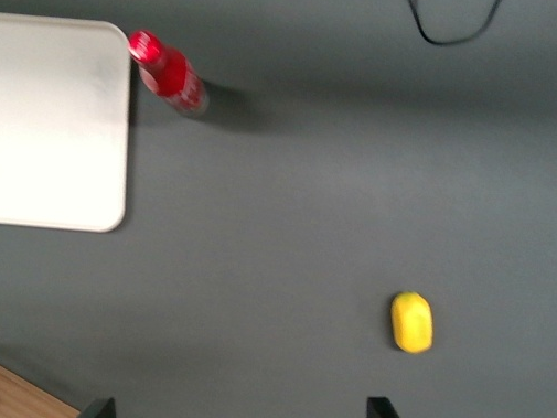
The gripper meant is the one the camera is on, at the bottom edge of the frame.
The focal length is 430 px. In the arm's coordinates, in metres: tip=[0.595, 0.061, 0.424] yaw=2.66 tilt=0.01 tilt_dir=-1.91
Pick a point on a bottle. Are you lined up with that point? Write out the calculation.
Bottle: at (168, 74)
Where the gripper would land: (258, 263)
Offset right in the picture ≈ -0.083 m
Offset up in the picture ≈ 0.206 m
Picture right, in the arm's axes = (cos(yaw), sin(yaw)) = (cos(2.66), sin(2.66)) = (-0.886, 0.463)
Picture up, in the arm's axes = (-sin(yaw), cos(yaw)) = (-0.463, -0.886)
Move = offset right × picture right + offset up × picture up = -0.083 × (-0.886, 0.463) + 0.206 × (-0.463, -0.886) = (-0.022, -0.221) m
New position = tip + move = (0.595, 0.061) + (-0.022, -0.221) = (0.573, -0.160) m
Length of the move = √((-0.022)² + (-0.221)²) = 0.222 m
Lined up (within 0.02 m)? 0.222 ≥ 0.02, so no
